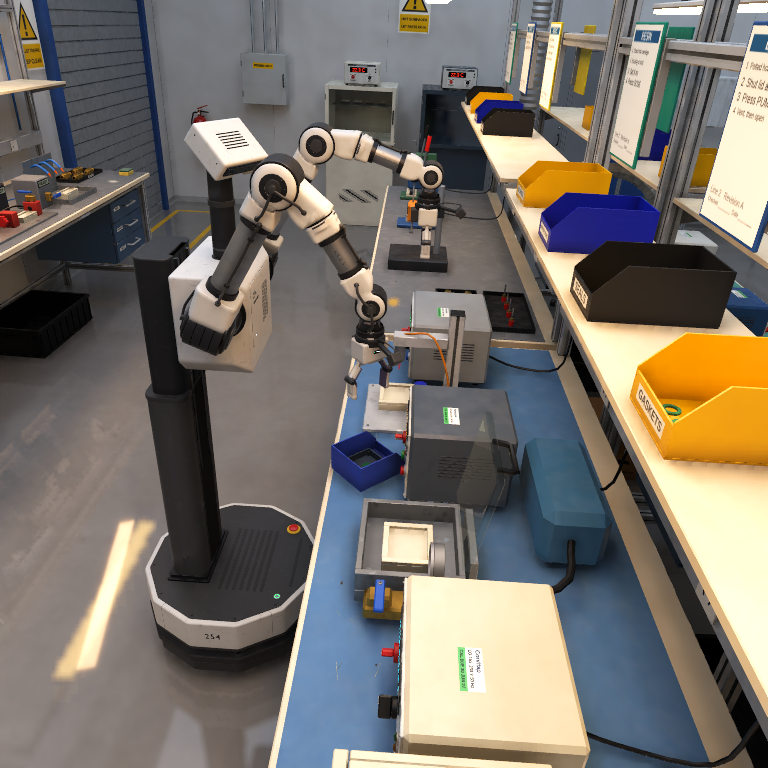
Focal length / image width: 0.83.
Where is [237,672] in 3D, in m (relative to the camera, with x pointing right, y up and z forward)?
(-0.468, -0.922, 2.048)

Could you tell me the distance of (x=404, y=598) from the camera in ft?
3.298

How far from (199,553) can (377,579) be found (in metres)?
1.010

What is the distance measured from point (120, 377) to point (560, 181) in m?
2.815

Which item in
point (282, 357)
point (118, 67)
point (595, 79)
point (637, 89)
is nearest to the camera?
point (637, 89)

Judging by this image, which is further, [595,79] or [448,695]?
[595,79]

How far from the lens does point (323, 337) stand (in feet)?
13.855

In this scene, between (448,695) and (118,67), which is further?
(118,67)

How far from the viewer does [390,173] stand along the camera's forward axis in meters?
6.273

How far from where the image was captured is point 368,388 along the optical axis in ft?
6.353

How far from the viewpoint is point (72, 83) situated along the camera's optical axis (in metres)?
4.814

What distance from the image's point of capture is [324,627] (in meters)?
1.186

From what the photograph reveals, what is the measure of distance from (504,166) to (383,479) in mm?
1278

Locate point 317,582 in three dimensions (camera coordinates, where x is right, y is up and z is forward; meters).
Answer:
(-0.133, -0.396, 1.279)

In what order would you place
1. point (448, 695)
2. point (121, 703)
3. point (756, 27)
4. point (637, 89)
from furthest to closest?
1. point (121, 703)
2. point (637, 89)
3. point (756, 27)
4. point (448, 695)

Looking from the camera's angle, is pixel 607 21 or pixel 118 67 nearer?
pixel 118 67

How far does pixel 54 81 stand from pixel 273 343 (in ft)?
7.150

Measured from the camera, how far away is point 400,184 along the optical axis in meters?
6.935

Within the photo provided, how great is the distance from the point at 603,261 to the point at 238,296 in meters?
0.767

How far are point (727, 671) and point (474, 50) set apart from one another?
248.89 inches

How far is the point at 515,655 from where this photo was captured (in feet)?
3.003

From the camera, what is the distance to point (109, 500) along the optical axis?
2737mm

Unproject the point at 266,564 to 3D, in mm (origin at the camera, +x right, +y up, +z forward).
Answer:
(-388, -596, 2115)
